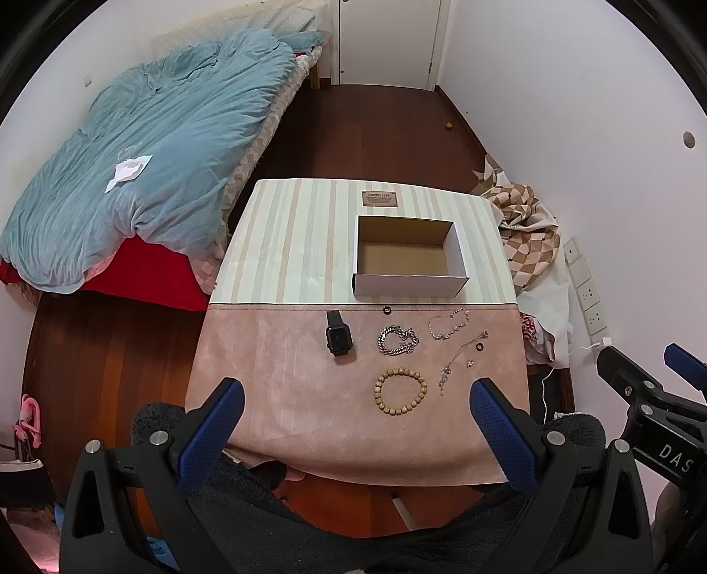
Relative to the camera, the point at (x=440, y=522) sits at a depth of 580mm.
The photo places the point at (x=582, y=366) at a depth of 668mm.
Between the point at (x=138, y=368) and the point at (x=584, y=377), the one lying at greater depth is the point at (x=138, y=368).
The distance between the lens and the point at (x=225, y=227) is 587mm.
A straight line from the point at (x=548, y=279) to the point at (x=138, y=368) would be 1568mm long.
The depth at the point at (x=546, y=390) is 754mm.
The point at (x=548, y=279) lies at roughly 810mm from the camera.
